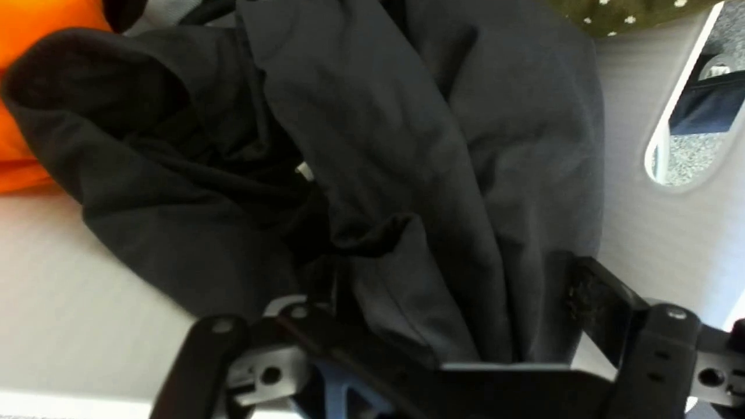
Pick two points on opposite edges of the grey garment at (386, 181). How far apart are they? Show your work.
Physical size ≈ 19.8 cm
Edges: (58, 181), (601, 181)
Size in the image = 601 − 58 = 543 px
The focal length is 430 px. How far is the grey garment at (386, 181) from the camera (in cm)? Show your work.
Depth = focal length × physical size / size in the image = 430 × 19.8 / 543 = 15.7 cm
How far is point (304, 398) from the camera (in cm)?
11.2
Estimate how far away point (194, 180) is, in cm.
16.8
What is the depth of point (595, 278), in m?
0.14
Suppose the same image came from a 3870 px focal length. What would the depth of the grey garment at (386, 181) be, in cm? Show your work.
Depth = focal length × physical size / size in the image = 3870 × 19.8 / 543 = 141.1 cm
